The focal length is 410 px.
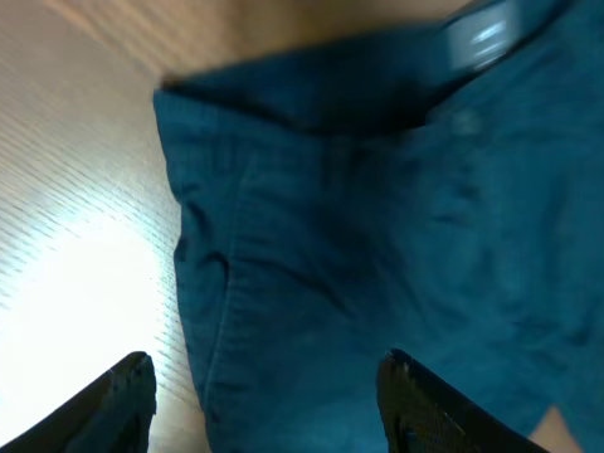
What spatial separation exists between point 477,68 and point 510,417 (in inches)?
11.82

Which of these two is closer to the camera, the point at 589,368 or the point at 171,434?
the point at 171,434

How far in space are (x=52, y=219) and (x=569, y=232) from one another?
15.14 inches

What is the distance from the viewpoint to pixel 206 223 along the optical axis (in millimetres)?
260

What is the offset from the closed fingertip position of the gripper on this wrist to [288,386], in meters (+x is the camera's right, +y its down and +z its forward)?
(-0.002, 0.087, 0.212)

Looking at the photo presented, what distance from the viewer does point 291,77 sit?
0.846 ft

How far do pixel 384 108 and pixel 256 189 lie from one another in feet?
0.34

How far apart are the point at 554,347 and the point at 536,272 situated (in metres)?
0.08

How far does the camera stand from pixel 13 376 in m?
0.26

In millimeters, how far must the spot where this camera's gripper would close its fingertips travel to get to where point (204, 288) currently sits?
181

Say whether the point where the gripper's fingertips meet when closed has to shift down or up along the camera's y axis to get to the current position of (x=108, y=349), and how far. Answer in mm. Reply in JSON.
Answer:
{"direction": "down", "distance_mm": 50}

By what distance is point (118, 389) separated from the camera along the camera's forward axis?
0.232 feet

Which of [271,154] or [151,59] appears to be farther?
[271,154]

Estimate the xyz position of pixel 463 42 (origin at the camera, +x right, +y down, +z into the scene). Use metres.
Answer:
(0.108, -0.124, 0.284)

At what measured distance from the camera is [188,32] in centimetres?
23.4

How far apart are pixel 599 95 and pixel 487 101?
0.09 metres

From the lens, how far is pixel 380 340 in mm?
321

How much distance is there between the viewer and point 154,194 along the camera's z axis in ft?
0.83

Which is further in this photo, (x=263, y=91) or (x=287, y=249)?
(x=287, y=249)

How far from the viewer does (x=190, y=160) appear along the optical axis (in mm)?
250

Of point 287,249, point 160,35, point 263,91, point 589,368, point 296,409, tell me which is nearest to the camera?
point 160,35

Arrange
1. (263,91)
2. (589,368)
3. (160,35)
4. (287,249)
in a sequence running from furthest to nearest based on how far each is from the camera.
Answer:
(589,368) → (287,249) → (263,91) → (160,35)

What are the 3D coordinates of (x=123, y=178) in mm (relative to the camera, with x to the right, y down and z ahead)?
(-111, -30, 244)

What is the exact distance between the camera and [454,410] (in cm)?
7.0

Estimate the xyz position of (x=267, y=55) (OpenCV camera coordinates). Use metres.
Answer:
(-0.022, -0.105, 0.250)

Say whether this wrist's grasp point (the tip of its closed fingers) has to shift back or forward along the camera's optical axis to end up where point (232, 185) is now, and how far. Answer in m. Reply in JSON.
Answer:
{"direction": "forward", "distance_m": 0.165}

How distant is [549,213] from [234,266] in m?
0.25
